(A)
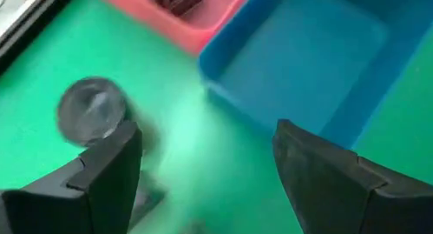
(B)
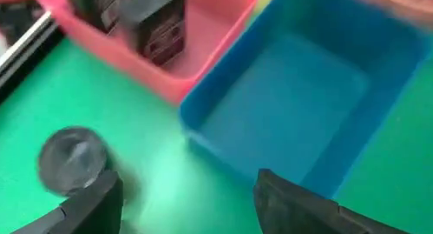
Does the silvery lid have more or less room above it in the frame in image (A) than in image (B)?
Less
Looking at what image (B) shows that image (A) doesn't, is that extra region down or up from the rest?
Up
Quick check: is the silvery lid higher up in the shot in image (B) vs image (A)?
No
